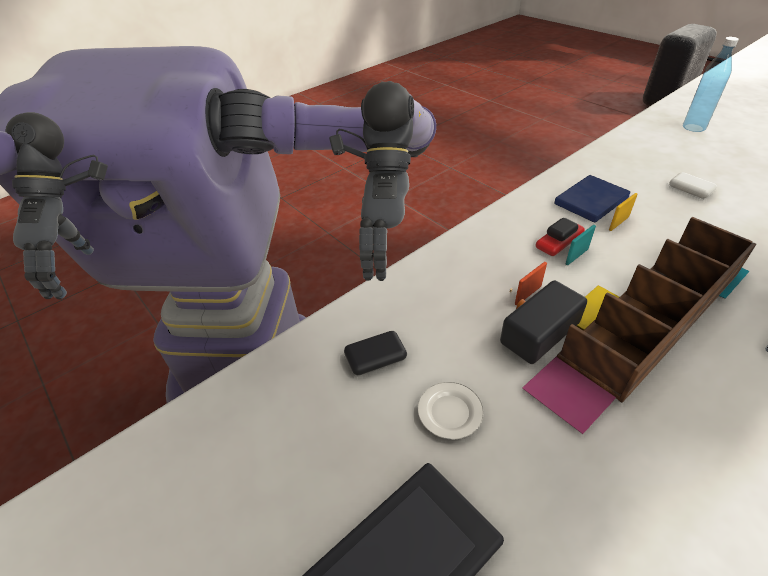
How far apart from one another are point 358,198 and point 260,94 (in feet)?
5.812

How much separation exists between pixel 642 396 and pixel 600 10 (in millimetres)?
4752

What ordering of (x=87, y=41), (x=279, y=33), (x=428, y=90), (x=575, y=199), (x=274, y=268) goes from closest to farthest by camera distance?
(x=575, y=199) < (x=274, y=268) < (x=87, y=41) < (x=279, y=33) < (x=428, y=90)

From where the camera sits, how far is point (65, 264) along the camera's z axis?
232.9 cm

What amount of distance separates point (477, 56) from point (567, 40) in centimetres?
91.2

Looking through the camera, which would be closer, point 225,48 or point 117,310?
point 117,310

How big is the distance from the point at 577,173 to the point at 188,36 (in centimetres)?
278.4

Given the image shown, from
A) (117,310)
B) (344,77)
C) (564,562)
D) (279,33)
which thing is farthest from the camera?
(344,77)

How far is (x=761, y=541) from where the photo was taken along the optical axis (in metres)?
0.646

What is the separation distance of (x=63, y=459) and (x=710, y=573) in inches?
70.60

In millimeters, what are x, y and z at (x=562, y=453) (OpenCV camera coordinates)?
(282, 262, 748)

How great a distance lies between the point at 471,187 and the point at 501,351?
190.2 cm

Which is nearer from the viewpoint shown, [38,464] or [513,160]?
[38,464]

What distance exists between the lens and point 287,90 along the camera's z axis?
3.677 metres

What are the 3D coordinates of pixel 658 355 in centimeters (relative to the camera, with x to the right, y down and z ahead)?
(46.2, 11.4, 79.8)

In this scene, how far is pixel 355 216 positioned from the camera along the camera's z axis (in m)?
2.505

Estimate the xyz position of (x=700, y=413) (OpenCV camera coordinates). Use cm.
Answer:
(52.6, 20.9, 78.7)

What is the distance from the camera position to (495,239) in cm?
114.1

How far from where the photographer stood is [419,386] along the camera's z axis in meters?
0.851

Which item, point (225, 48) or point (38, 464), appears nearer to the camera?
point (38, 464)

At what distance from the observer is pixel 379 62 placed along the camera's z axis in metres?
4.120

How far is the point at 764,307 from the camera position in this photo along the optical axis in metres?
0.946

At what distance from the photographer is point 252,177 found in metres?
1.044
